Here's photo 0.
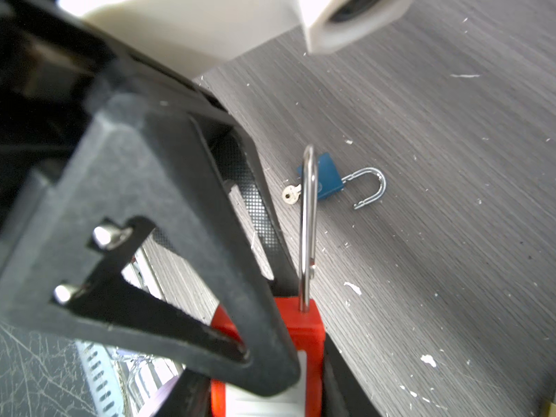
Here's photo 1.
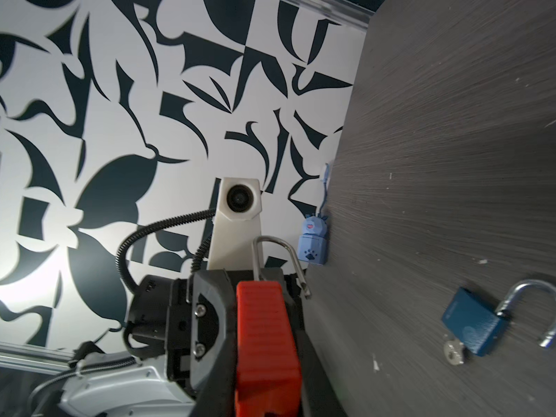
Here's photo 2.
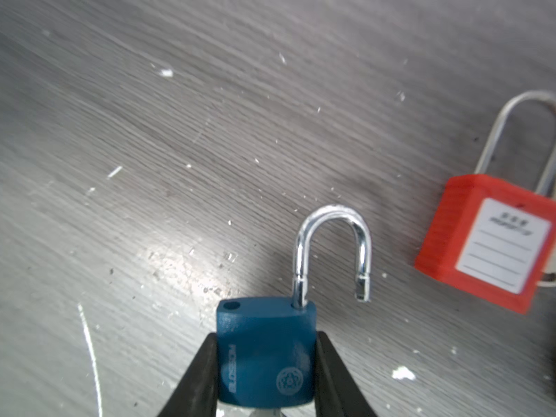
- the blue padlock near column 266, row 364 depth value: 3.2 inches.
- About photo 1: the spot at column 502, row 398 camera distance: 7.0 inches.
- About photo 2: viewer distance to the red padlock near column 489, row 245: 4.0 inches.
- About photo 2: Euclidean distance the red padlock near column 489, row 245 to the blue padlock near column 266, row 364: 4.0 inches.
